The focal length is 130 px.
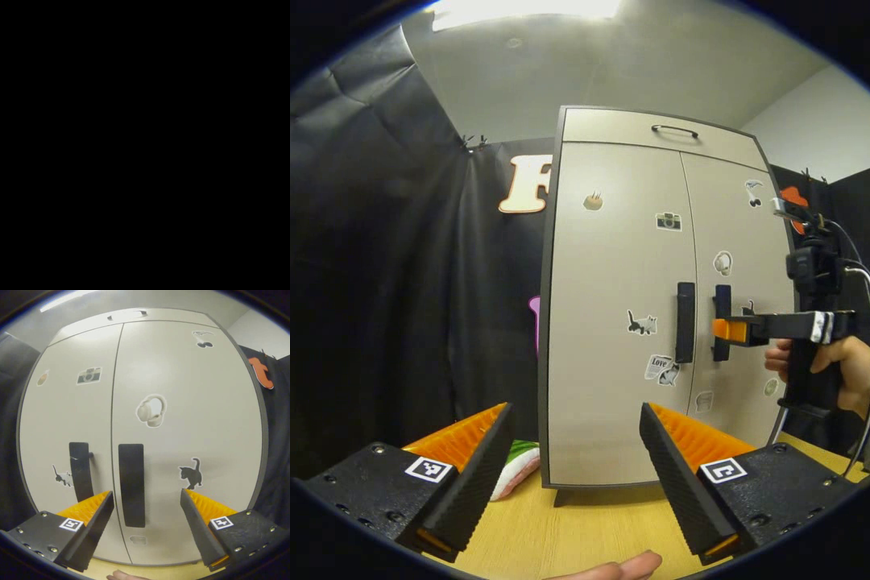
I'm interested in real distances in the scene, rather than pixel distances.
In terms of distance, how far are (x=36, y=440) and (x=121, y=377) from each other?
228mm

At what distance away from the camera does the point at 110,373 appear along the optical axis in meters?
0.19

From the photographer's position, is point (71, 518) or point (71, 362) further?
point (71, 362)

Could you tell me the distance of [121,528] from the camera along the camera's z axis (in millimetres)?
179

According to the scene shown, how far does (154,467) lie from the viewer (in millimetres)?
180

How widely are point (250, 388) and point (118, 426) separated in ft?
0.82

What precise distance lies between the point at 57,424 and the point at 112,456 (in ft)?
0.41

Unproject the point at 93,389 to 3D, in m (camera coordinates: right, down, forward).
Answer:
(-0.088, -0.088, 0.193)

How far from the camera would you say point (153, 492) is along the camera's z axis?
17.8 cm

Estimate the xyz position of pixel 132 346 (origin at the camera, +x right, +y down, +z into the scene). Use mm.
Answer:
(-24, -194, 191)

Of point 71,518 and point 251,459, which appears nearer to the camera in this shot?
point 71,518

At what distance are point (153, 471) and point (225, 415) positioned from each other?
14.7cm

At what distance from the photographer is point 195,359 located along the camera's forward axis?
17.8 cm

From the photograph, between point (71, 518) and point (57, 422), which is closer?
point (71, 518)

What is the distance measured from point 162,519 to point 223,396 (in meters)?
0.26

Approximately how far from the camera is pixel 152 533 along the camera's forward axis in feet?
0.57

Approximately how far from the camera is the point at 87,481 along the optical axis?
15.1 cm

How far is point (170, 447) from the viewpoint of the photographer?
0.586ft

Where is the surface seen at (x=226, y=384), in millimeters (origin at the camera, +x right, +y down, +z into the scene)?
(139, -99, 171)

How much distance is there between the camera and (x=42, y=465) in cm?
19.8

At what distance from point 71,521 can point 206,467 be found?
0.18 m
